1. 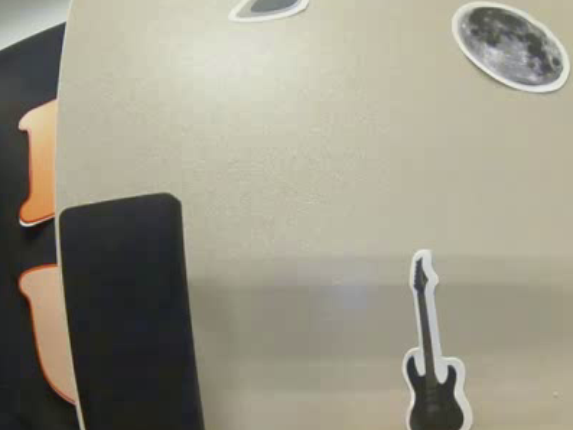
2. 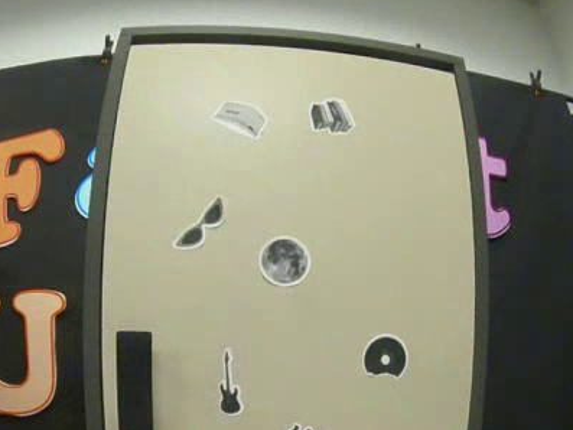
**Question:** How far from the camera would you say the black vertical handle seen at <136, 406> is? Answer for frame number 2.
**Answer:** Roughly 0.33 meters.

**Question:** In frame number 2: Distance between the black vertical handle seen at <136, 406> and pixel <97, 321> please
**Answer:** Roughly 0.09 meters.

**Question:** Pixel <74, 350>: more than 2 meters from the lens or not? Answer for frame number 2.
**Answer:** No.

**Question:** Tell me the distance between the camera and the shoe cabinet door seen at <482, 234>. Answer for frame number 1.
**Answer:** Roughly 0.14 meters.

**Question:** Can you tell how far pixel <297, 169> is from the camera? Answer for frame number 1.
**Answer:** Roughly 0.15 meters.

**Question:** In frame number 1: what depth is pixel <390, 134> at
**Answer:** Roughly 0.15 meters.

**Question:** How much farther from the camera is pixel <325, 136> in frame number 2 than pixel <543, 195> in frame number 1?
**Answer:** 0.33 meters.

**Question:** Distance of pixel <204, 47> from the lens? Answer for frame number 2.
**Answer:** Roughly 0.49 meters.

